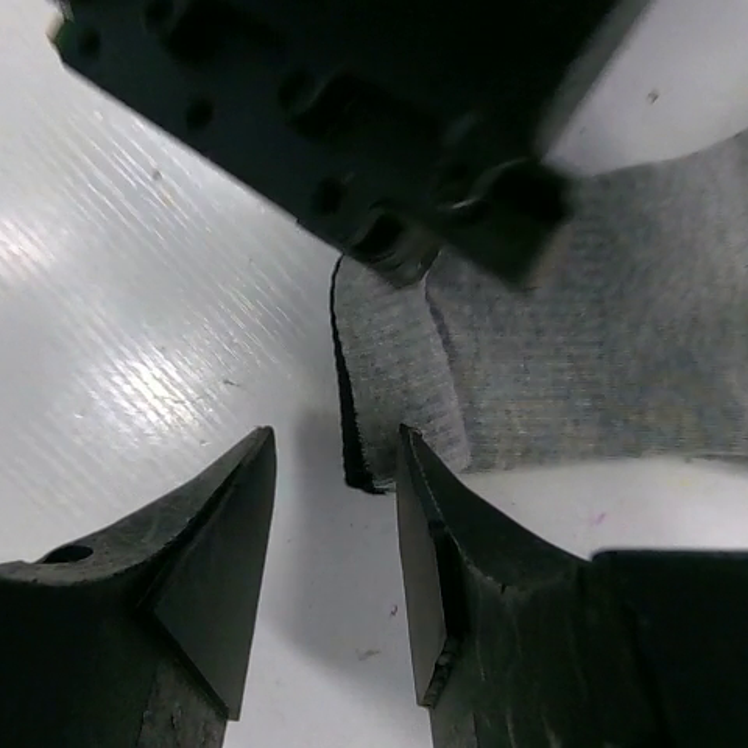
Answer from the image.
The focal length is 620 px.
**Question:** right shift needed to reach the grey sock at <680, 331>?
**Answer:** yes

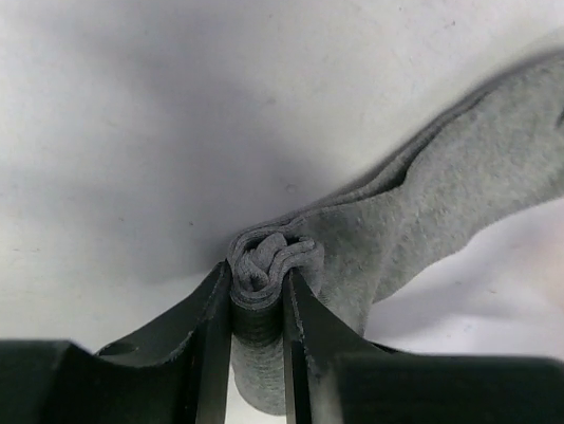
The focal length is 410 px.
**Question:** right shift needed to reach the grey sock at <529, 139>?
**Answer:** yes

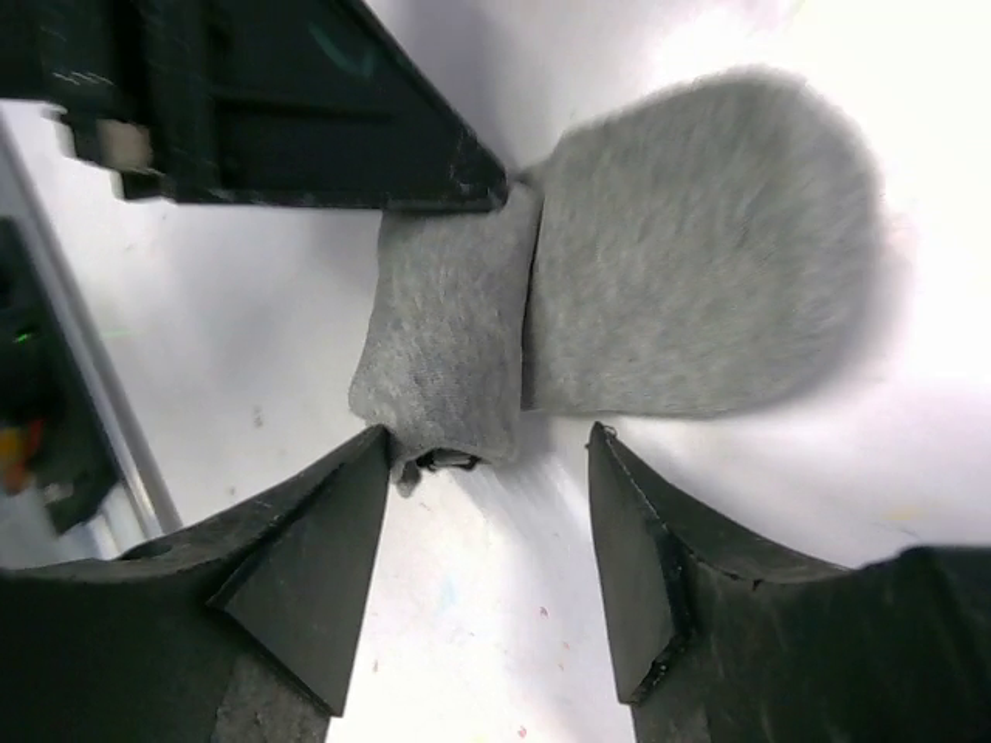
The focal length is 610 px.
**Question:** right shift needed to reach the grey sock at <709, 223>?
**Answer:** yes

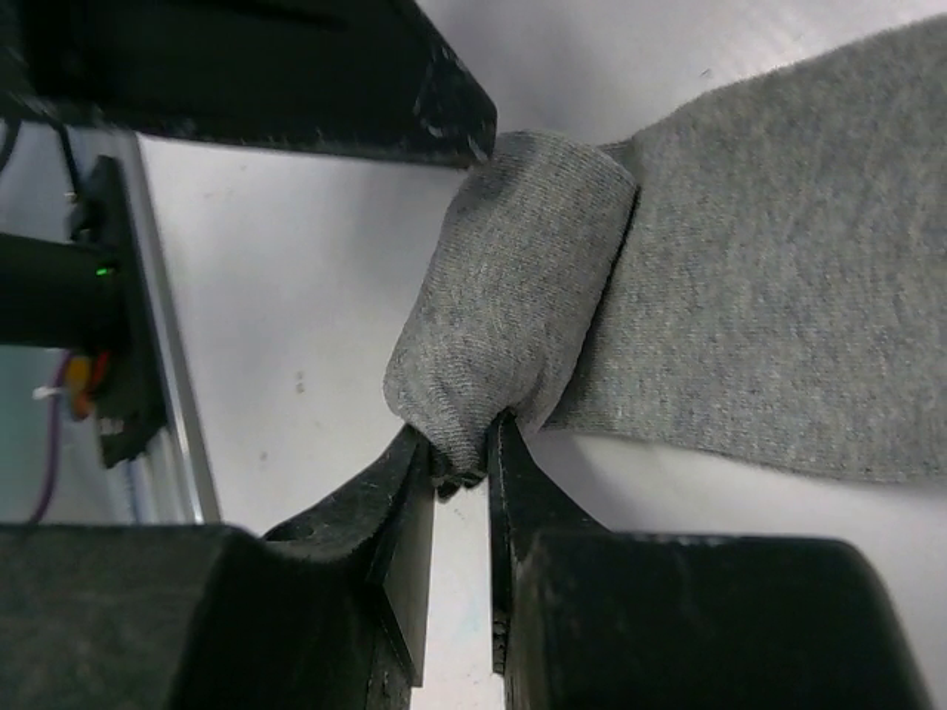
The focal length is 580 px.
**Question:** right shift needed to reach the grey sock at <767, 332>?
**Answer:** yes

